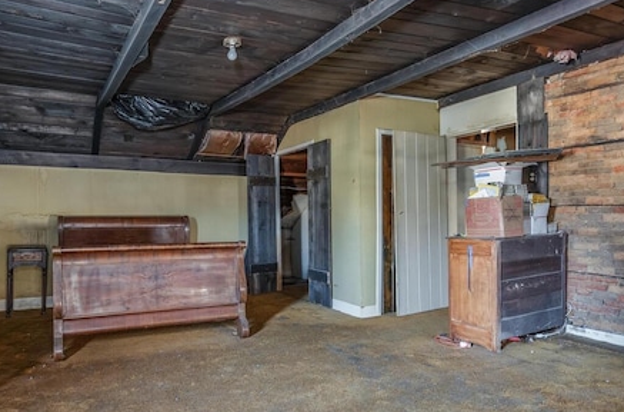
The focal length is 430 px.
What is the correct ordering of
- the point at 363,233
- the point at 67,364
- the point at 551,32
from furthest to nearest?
the point at 363,233 > the point at 551,32 > the point at 67,364

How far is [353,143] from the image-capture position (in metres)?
4.64

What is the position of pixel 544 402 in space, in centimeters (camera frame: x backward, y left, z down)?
(-243, -125, 107)

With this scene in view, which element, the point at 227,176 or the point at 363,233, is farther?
the point at 227,176

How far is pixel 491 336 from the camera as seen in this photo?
335 cm

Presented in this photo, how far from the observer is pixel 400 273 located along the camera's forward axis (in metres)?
4.60

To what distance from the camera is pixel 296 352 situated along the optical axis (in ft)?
10.6

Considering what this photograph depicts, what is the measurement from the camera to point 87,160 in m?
5.13

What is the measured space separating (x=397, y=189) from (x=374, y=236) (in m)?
0.55

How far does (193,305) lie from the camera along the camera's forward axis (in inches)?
138

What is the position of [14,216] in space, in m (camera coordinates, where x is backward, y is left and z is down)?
(-4.71, 3.45, 0.12)

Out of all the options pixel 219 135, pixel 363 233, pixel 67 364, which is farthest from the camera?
pixel 219 135

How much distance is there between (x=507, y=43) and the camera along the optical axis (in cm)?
316

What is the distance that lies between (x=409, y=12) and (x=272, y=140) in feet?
10.3

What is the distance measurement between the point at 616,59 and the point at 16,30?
14.4 ft

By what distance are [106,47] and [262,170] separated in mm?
2844

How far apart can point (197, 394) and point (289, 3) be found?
239cm

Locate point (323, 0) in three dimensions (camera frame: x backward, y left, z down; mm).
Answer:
(-2699, -55, -1215)

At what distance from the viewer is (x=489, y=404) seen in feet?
7.84

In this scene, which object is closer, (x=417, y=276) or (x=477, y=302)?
(x=477, y=302)

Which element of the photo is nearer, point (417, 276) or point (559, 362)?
point (559, 362)

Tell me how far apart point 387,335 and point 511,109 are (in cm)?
240

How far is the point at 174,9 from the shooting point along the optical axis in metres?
2.70
